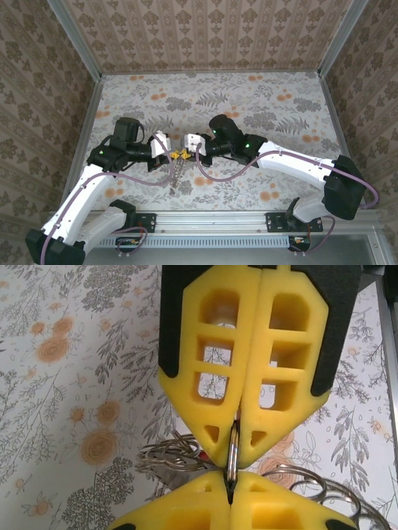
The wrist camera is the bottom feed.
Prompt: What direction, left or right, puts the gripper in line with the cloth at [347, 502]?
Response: right

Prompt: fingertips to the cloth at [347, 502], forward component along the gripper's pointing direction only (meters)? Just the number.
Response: 0.134

